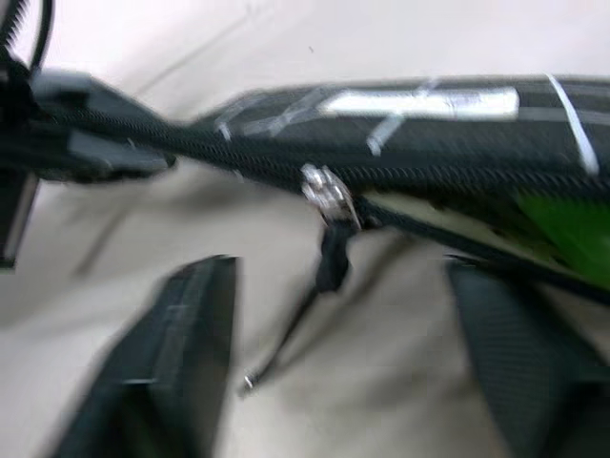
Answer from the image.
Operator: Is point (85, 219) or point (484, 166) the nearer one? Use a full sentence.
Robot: Of point (85, 219) and point (484, 166), the one in front from the camera's view is point (484, 166).
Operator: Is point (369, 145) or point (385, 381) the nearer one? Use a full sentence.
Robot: Of point (369, 145) and point (385, 381), the one in front from the camera's view is point (369, 145).
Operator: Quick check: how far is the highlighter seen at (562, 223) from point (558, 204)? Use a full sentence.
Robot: The estimated distance from point (558, 204) to the highlighter seen at (562, 223) is 4 mm.
